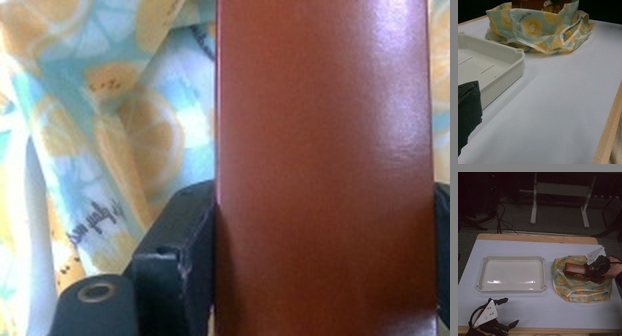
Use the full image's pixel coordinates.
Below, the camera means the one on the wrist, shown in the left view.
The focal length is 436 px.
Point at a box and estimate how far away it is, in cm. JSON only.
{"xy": [322, 204], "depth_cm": 8.8}
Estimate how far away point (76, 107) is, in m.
0.14
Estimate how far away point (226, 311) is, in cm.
8.5
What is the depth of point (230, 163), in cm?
8.7
